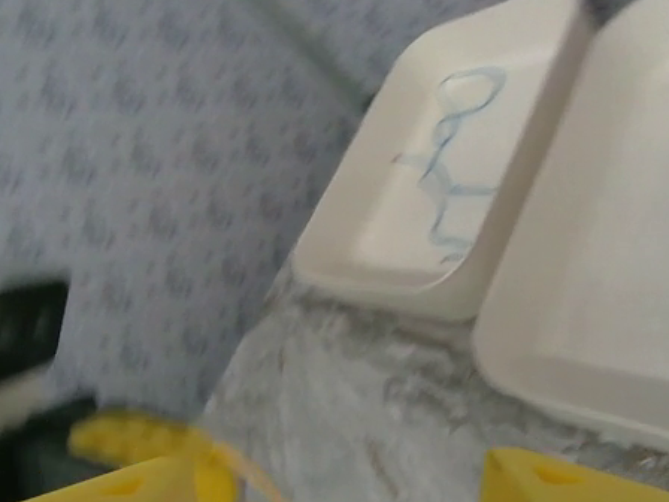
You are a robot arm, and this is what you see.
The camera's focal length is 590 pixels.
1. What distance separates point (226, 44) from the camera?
around 0.848 m
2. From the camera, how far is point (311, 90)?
around 0.937 m
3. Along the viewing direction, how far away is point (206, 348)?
around 0.846 m
